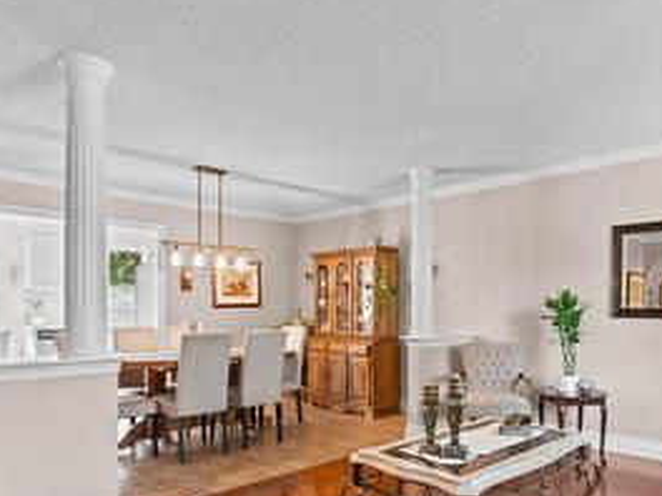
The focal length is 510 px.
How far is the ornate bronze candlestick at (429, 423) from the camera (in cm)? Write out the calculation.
Opposite edges: (431, 384), (431, 453)
Actual size ≈ 36.2 cm
Apparent size = 453 - 384 = 69 px
Depth = focal length · actual size / apparent size = 510 · 36.2 / 69 = 267.6 cm
